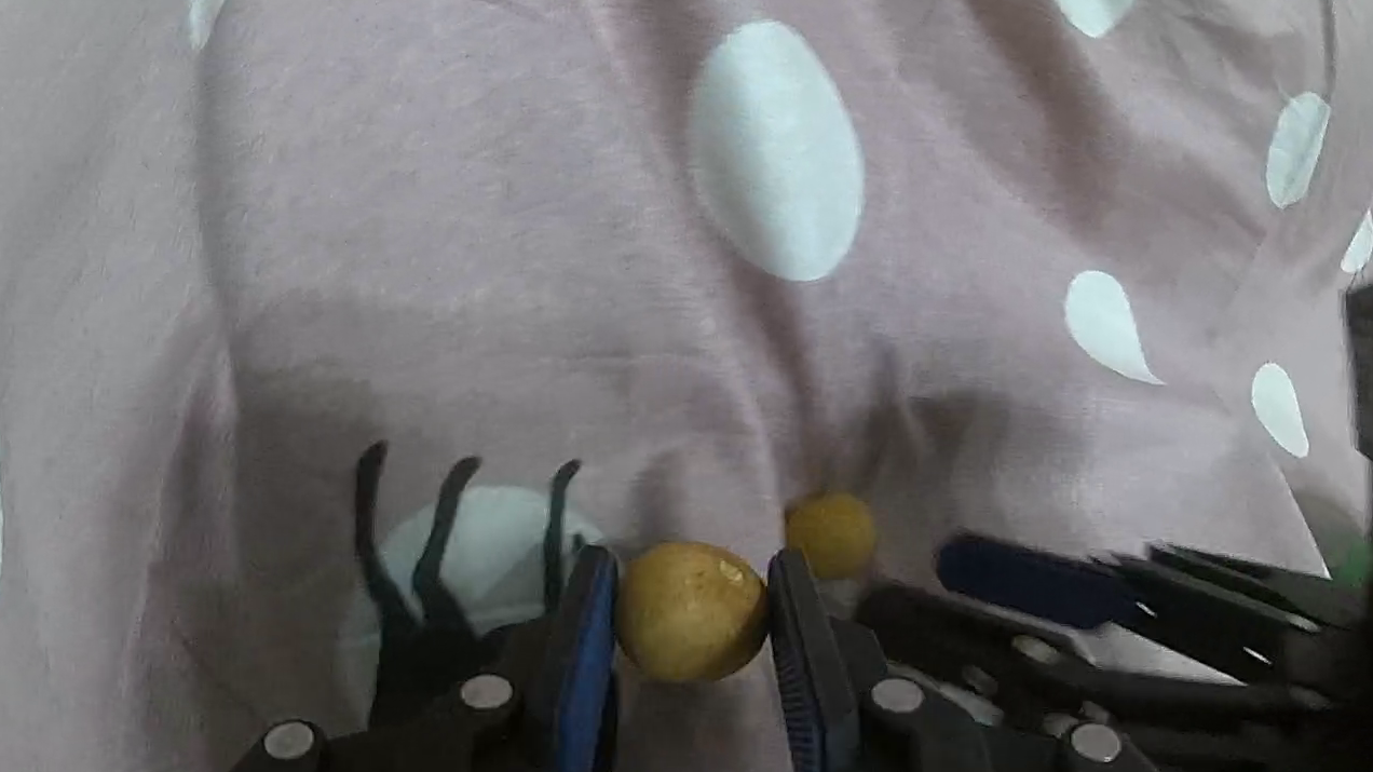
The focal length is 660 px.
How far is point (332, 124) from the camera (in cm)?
11.1
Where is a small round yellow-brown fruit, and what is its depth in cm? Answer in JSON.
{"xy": [689, 620], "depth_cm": 10.4}
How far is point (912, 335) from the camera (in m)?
0.200
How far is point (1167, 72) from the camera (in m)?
0.202
